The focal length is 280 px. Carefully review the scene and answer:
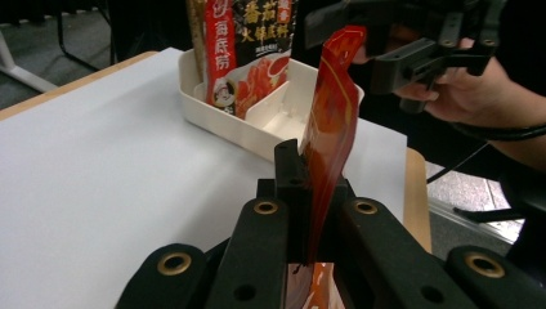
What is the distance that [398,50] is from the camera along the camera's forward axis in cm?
16.7

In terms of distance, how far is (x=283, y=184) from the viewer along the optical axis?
0.264 ft

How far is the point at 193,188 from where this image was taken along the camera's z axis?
1.056 feet

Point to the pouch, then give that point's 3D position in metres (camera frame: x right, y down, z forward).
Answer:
(331, 121), at (0.016, -0.009, 0.076)

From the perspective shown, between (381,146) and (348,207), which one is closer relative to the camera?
(348,207)

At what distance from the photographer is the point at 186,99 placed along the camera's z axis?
37.2 centimetres

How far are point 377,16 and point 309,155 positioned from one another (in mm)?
187

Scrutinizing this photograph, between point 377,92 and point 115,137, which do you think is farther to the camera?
point 115,137

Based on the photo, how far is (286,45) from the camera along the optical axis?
39.7cm

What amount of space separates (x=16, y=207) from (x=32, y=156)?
0.237ft

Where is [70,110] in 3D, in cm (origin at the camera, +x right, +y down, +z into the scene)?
(-27.7, -6.1, 37.9)

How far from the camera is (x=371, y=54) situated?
0.809 feet

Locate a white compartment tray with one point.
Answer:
(225, 119)

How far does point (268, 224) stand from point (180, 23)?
4.272 ft

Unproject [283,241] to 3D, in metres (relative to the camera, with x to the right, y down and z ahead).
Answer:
(0.002, 0.019, 0.061)

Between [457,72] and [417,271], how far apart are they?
23.1cm

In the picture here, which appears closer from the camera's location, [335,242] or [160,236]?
[335,242]

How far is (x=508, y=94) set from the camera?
0.274 metres

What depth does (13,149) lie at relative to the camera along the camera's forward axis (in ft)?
1.023
